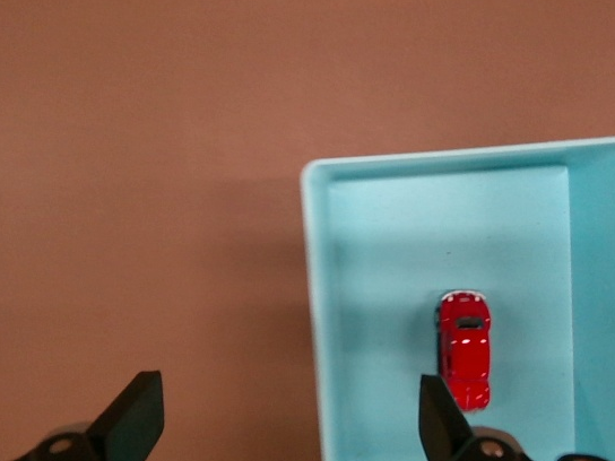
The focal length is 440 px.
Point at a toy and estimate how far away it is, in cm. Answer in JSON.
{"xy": [462, 310], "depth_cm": 38.1}
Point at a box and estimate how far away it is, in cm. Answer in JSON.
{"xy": [540, 227], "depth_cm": 39.7}
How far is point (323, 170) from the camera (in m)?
0.338
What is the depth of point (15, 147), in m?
0.432
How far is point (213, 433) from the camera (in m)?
0.441
